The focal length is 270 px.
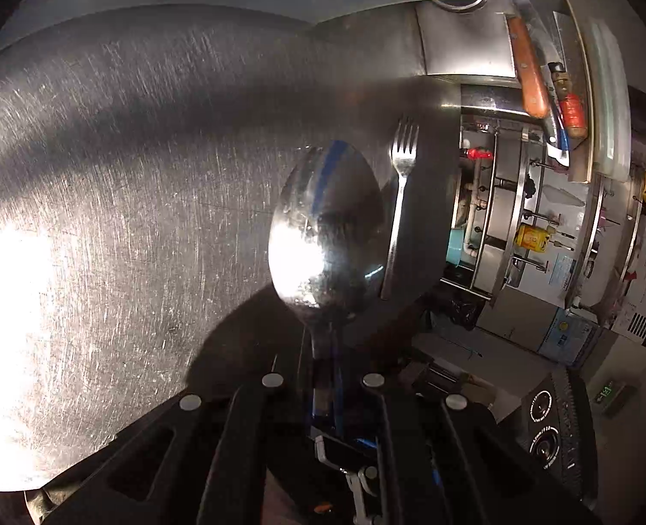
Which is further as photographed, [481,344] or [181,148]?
[481,344]

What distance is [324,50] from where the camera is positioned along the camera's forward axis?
155 mm

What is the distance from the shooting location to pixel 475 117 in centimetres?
37.9

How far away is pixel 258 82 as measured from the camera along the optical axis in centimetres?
13.6

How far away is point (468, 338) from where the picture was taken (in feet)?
8.53

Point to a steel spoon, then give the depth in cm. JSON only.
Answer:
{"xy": [326, 229], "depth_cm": 11.4}

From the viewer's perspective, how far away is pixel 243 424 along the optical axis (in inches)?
2.45

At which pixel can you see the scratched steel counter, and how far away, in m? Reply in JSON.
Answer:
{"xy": [128, 182], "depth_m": 0.106}

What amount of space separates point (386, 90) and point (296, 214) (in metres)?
0.19

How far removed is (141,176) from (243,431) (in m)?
0.13

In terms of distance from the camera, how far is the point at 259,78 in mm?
135

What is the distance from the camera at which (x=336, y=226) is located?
0.378 feet

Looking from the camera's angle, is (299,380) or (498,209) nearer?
(299,380)

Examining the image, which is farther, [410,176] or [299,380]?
[410,176]

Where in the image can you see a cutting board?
[601,88]

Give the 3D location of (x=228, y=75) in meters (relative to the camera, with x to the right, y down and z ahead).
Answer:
(-0.056, -0.111, 0.121)

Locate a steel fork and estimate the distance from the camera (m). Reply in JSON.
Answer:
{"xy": [402, 195], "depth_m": 0.274}

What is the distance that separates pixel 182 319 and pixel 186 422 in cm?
10.3

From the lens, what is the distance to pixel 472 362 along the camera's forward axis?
2.33 metres

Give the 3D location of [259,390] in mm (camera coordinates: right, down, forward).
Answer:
(-21, 43, 78)

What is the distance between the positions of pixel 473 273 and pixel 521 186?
777 mm
